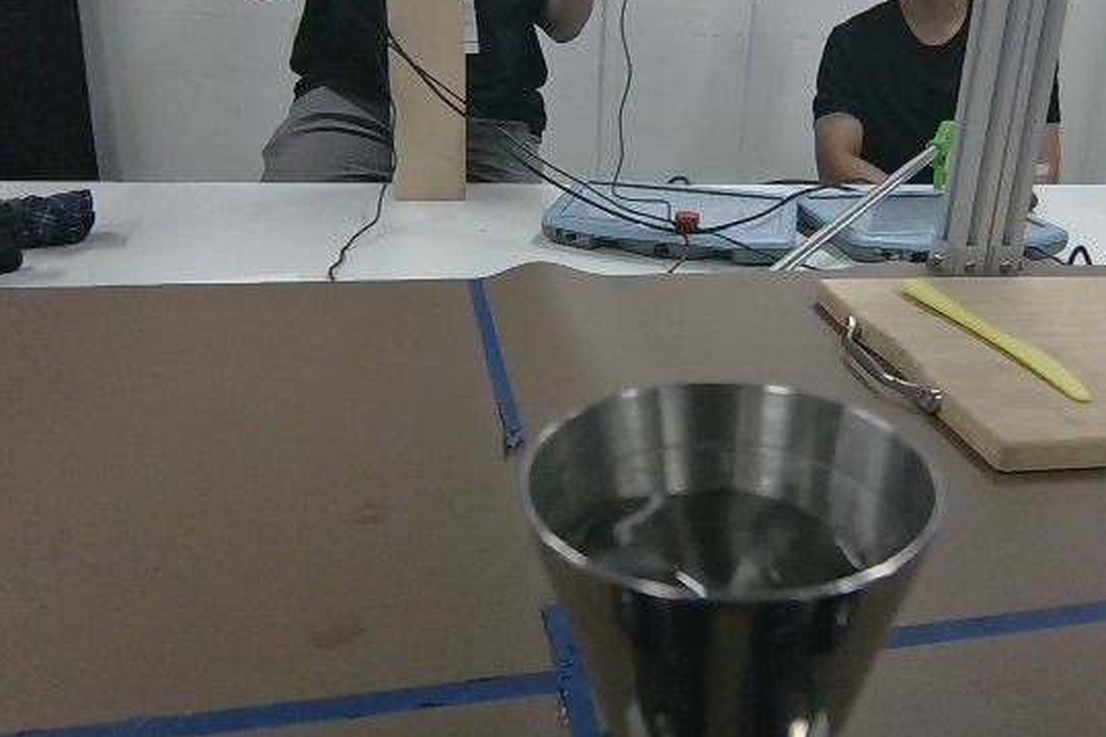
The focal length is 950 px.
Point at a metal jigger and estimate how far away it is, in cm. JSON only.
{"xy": [731, 532], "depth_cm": 13.3}
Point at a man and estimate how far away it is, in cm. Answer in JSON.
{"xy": [891, 62], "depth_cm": 188.3}
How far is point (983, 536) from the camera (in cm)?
42.5
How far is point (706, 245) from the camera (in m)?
1.06
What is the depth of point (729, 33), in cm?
263.3
